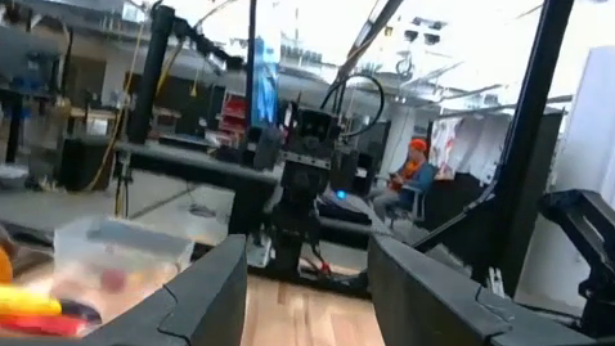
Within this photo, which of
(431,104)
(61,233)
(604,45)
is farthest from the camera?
(431,104)

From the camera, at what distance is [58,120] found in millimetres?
4443

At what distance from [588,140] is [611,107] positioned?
0.302m

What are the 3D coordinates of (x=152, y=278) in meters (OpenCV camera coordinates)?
(-0.223, 0.151, 0.577)

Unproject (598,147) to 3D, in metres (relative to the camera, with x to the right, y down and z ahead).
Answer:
(2.357, -0.208, 3.584)

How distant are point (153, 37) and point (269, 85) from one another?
13.74 inches

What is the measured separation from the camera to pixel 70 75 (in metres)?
4.528

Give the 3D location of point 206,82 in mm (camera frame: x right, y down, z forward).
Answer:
(-1140, -1010, 4607)

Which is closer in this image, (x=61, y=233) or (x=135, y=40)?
(x=61, y=233)

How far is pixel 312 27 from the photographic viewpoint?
15.235 feet

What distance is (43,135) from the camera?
4392 mm

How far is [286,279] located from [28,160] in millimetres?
4602

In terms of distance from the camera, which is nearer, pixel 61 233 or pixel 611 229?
pixel 61 233

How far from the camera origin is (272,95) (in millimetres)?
1223

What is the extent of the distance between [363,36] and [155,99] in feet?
12.672

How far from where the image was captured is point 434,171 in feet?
16.810

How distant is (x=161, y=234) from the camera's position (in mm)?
701

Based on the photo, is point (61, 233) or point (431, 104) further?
point (431, 104)

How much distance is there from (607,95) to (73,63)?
5.245 meters

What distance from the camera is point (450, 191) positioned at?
16.262 ft

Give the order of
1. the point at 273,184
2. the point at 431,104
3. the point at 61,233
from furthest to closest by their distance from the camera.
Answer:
the point at 431,104
the point at 273,184
the point at 61,233

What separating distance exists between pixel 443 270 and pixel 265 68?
45.60 inches

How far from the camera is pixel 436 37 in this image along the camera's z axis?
4.991 m
